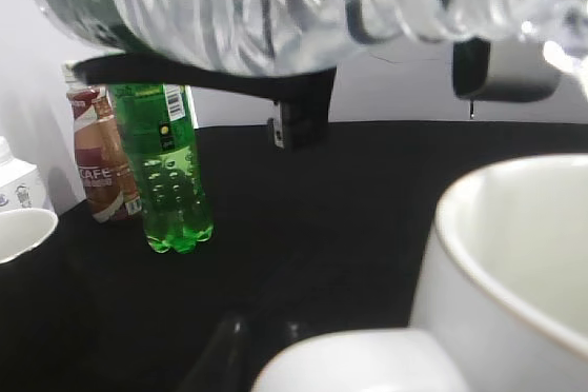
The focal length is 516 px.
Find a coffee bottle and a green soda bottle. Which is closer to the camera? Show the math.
Coffee bottle: pixel (98, 159), depth ≈ 45.1 cm
Green soda bottle: pixel (163, 164), depth ≈ 37.4 cm
Comparison: 37.4 < 45.1
Closer: green soda bottle
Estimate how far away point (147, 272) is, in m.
0.388
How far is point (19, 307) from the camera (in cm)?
28.3
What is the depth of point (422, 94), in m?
0.601
